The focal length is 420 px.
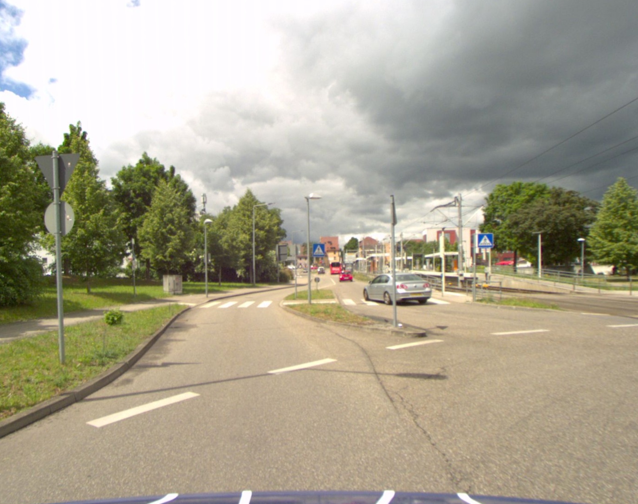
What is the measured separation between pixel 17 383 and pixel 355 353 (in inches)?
247

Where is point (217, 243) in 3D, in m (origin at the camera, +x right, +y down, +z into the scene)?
(-9.51, -0.75, 37.69)

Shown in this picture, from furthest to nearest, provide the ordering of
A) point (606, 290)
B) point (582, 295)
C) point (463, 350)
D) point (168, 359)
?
1. point (606, 290)
2. point (582, 295)
3. point (463, 350)
4. point (168, 359)

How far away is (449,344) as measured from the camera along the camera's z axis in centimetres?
979

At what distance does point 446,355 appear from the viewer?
337 inches

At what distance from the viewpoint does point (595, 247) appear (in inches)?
1672

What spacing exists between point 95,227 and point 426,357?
58.3 feet

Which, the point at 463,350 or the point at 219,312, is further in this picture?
the point at 219,312

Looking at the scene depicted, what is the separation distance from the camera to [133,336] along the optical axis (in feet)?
33.8

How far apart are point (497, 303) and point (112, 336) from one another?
52.4 feet

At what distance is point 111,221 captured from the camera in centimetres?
2094

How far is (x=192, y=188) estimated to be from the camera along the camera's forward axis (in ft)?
118

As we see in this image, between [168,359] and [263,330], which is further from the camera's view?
[263,330]

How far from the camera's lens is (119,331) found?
10.7 metres

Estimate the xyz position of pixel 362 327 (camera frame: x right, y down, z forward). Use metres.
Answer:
(1.09, 2.14, 12.00)

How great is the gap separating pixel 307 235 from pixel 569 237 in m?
40.0

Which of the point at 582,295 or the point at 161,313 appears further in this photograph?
the point at 582,295

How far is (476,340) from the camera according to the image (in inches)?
414

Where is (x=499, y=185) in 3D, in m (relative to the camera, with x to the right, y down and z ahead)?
(24.88, -9.22, 66.77)

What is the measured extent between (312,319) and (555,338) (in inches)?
266

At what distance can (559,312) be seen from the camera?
1560cm

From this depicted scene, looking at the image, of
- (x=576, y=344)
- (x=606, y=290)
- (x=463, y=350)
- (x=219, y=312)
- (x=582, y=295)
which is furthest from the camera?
(x=606, y=290)

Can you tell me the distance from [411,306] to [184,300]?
12.8m
